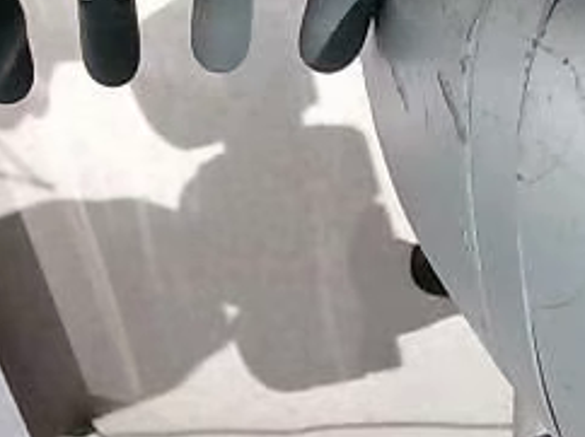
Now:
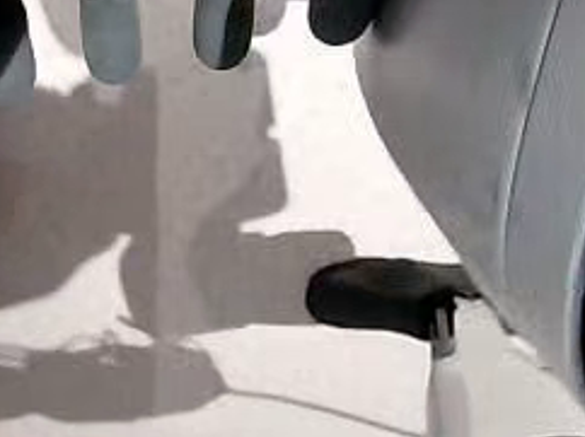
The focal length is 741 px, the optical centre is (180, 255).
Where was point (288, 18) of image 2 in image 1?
hidden
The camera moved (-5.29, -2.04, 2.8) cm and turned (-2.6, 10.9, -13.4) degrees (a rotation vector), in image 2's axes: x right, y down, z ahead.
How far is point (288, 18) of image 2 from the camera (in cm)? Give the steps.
Match in image 1: hidden, so can't triangulate
Estimated depth ≈ 64.1 cm
